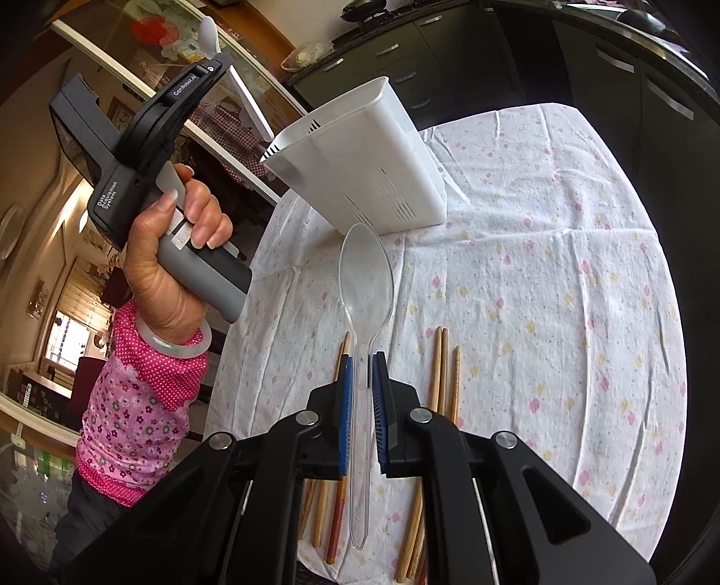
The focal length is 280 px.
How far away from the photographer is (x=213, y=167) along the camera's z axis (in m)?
1.389

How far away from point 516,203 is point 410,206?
113mm

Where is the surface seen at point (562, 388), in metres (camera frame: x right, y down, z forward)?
(0.150, 0.067, 0.154)

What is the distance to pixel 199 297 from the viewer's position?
0.599ft

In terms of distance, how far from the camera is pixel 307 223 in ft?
1.441

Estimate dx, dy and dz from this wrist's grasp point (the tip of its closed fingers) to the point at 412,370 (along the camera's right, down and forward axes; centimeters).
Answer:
(4.7, 2.8, 10.4)

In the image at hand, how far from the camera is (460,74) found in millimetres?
1193

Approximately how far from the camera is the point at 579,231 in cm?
18.6

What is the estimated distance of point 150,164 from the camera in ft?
0.363

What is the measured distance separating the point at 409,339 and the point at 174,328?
0.198m

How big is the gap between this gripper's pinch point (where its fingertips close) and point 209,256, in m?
0.126

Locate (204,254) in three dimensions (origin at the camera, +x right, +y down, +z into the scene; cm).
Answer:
(-10.3, -2.8, 16.5)

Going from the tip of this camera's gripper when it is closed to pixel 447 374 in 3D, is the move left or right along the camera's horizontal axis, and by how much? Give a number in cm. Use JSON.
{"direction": "right", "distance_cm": 7.3}

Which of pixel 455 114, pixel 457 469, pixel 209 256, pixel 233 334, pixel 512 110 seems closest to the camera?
pixel 457 469

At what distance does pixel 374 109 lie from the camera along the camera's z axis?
171 mm

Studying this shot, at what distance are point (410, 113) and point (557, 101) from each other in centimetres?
104.8

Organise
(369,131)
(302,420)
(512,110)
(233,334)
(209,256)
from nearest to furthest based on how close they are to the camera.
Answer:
(302,420)
(209,256)
(369,131)
(512,110)
(233,334)

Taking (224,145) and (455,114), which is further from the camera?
(455,114)

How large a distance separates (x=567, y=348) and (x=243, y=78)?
1.728 meters

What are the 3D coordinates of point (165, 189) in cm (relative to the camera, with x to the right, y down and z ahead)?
(-12.5, -7.0, 13.9)

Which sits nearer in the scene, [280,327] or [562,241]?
[562,241]

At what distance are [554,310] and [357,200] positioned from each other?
0.701 feet

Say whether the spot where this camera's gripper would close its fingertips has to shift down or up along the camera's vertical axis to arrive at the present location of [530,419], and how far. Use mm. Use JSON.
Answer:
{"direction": "down", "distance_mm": 53}

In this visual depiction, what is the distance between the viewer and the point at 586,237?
0.589 feet

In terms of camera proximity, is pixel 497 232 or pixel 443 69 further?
pixel 443 69

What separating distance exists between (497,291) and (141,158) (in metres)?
0.274

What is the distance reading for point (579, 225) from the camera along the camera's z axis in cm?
18.9
